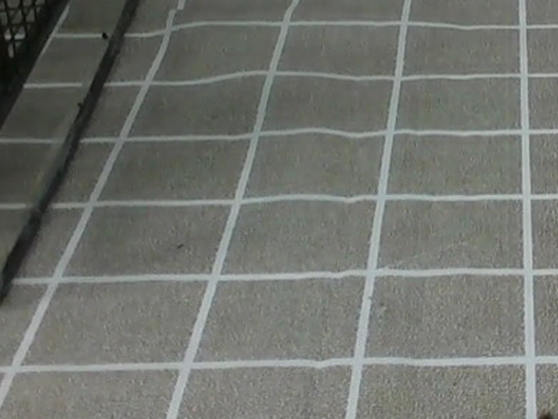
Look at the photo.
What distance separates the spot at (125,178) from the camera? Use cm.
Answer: 46.2 cm
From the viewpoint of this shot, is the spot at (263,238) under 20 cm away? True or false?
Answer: false
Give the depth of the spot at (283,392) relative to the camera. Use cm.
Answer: 36.4 cm
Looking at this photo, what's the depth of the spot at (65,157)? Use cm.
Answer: 47.7 cm
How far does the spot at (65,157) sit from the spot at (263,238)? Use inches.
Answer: 3.6 in
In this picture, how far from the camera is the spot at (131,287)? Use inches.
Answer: 16.2 in
